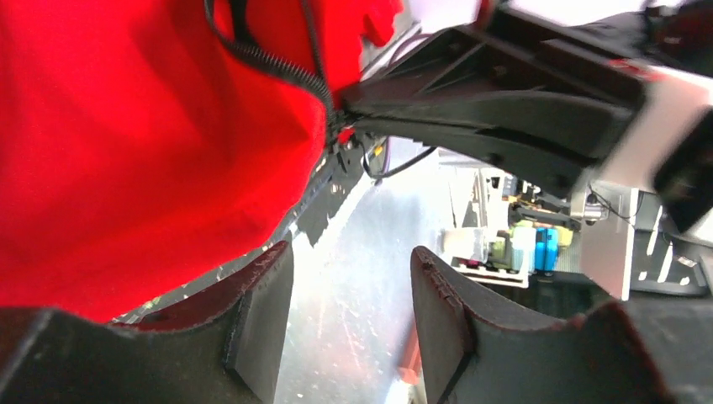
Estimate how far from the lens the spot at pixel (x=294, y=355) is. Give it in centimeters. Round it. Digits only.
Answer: 36
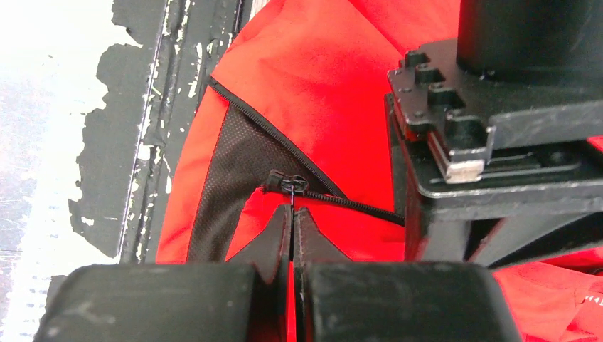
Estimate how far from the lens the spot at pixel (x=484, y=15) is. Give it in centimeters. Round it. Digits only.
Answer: 9
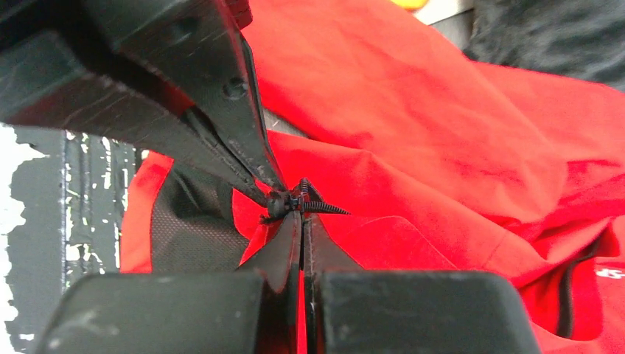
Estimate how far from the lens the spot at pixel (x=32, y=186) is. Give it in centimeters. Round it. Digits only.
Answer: 28
